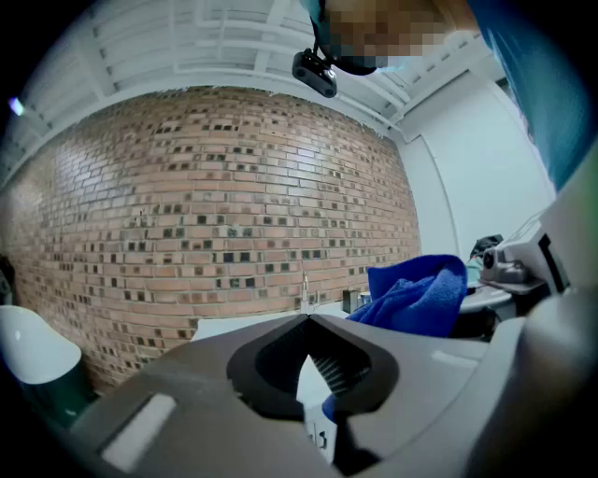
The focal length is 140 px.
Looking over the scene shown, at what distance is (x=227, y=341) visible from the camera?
2.39 inches

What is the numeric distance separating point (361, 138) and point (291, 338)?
1.546 m

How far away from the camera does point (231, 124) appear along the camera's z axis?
26.77 inches

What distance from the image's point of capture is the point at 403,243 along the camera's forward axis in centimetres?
107.3

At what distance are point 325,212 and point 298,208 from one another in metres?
0.170

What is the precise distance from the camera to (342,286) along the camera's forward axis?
80.3 centimetres

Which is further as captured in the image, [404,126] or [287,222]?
[404,126]

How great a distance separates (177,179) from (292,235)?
68.6 cm

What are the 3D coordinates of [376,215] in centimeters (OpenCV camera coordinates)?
(54.3, -21.4, 98.4)

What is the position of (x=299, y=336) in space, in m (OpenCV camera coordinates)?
(-0.003, 0.065, 0.088)

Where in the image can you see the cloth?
[416,294]

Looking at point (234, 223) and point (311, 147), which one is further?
point (311, 147)

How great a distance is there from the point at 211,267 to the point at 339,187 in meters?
0.881

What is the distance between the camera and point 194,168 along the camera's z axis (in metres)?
0.588

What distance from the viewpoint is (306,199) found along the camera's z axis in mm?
789

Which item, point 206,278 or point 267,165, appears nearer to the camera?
point 206,278

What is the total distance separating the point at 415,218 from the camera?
3.975 ft

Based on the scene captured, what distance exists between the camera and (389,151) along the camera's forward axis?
4.045 ft
